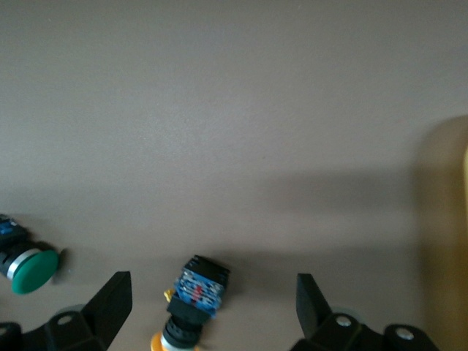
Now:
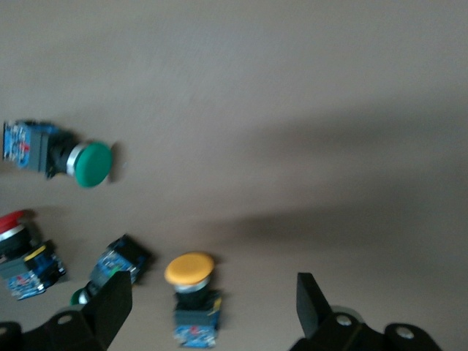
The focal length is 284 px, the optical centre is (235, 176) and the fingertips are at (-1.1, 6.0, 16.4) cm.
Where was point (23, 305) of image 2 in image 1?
out of view
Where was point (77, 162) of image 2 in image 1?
[17, 271]
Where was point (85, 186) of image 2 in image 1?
[19, 293]
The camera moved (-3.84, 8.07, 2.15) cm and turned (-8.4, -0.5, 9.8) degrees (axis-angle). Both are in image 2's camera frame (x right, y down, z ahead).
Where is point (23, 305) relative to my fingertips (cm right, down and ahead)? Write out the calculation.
Same point in image 1: out of view, so can't triangulate
Depth by eye: about 29.7 cm
Right of the camera: about -22.5 cm
Down from the camera: about 13.6 cm
From the fingertips = (right, down, depth) - fingertips = (-22.5, 13.6, 29.7) - (-1.1, 6.0, 16.4) = (-21.4, 7.6, 13.3) cm
Would closing now pinch that exact spot? no
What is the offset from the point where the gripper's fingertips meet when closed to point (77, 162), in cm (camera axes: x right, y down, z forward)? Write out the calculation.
Same point in image 1: (17, 271)
Lens distortion: small
Without the rotation = (17, 271) rotated by (8.4, 0.5, -9.8) degrees = (45, 259)
Shift in y = 259 - 162 = 97 px
Pixels from centre = 259 - 176 = 83 px
Depth = (focal length * move down - pixels from centre * move ahead) / shift = (284 * 8.07 - 83 * 2.15) / 97 = (2291.88 - 178.45) / 97 = 2113.43 / 97 = 21.8 cm
Right of the camera: about -12.3 cm
Down from the camera: about -1.1 cm
From the fingertips = (right, down, depth) - fingertips = (-12.3, -1.1, 21.8) - (-1.1, 6.0, 16.4) = (-11.2, -7.1, 5.4) cm
Would closing now pinch that exact spot? no
